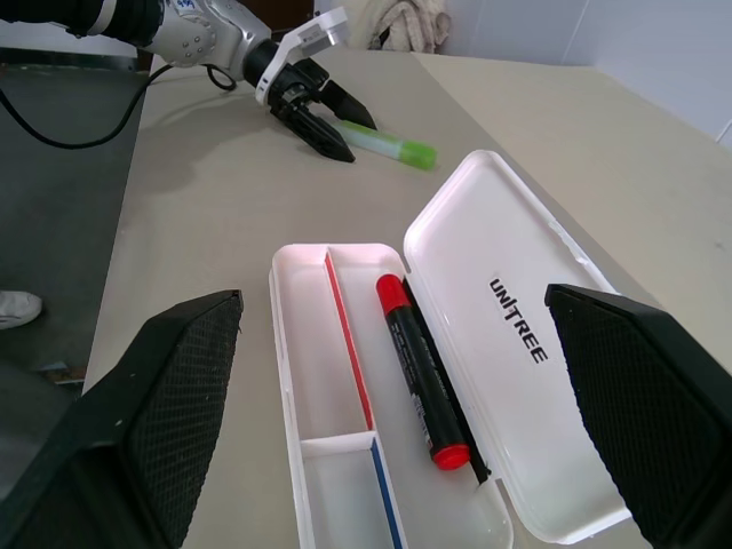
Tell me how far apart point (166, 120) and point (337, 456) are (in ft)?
1.24

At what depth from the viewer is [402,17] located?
1183 mm

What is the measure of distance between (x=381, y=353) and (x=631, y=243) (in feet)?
0.98

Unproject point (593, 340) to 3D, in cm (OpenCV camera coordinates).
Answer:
(4.4, 1.3, 8.5)

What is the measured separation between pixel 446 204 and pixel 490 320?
0.281ft

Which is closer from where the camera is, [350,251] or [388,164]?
[350,251]

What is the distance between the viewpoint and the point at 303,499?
19.3cm

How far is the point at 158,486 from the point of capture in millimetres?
61

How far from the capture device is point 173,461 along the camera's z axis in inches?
2.57

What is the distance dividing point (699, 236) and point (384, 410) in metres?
0.41

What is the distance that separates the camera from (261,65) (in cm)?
43.3

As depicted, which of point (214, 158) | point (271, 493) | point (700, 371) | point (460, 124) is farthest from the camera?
point (460, 124)

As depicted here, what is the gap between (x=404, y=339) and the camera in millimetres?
256

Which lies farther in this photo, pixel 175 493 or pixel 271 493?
pixel 271 493

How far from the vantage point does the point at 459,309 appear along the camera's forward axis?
0.874 feet

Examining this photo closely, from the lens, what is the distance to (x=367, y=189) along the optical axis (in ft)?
1.36

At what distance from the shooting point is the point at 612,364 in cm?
7.8

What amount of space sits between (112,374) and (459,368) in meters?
0.21

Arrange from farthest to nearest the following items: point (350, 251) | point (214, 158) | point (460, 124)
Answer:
point (460, 124)
point (214, 158)
point (350, 251)

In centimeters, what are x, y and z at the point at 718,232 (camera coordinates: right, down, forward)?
(37.7, -4.4, 46.5)

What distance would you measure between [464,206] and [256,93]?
0.27 metres

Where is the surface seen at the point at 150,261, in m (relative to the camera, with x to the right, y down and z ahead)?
(-0.140, -0.009, 0.299)

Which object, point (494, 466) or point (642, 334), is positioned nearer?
point (642, 334)
